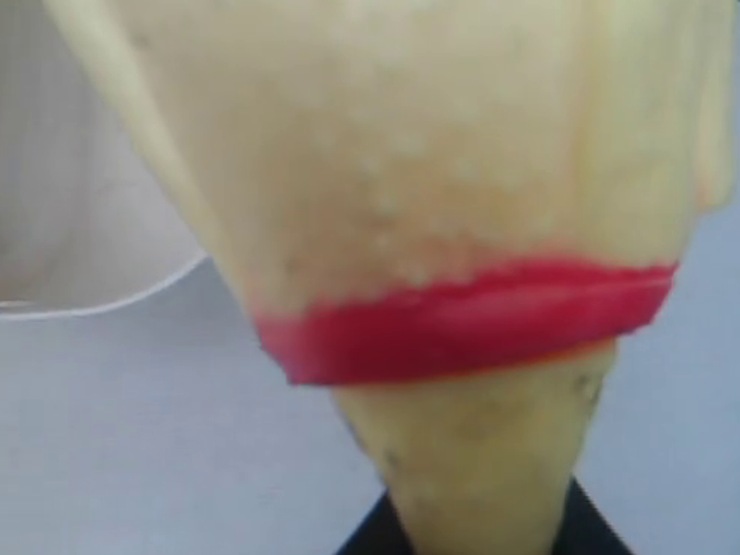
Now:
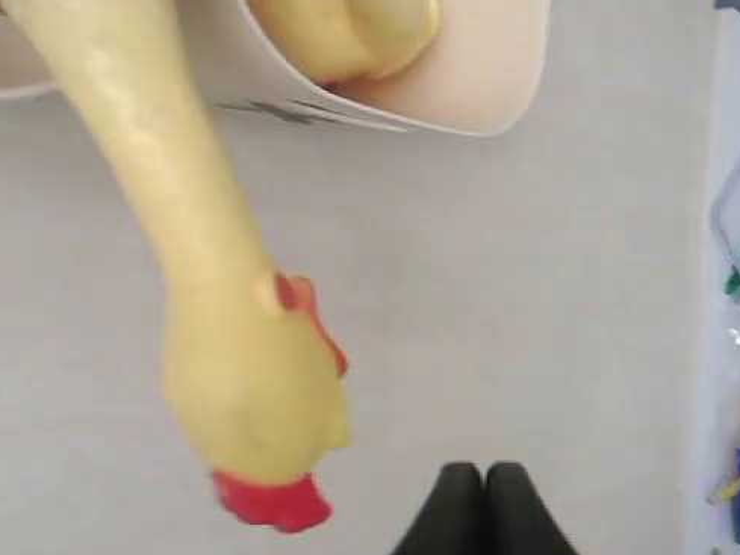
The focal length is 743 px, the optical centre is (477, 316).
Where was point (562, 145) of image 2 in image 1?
hidden
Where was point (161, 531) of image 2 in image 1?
out of view
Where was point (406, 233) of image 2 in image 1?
hidden
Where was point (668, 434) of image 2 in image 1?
out of view
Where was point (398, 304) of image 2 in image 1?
hidden
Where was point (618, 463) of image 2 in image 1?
[721, 519]
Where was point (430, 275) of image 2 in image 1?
hidden
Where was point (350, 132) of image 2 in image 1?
hidden
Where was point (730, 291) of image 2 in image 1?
out of view
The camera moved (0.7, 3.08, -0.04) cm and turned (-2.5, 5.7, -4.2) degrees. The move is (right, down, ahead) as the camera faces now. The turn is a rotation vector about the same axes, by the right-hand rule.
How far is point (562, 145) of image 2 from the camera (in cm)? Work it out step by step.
Match in image 1: hidden, so can't triangulate
Depth ≈ 65.2 cm
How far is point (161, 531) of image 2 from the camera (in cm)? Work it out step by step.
Match in image 1: out of view, so can't triangulate
Depth ≈ 39.9 cm
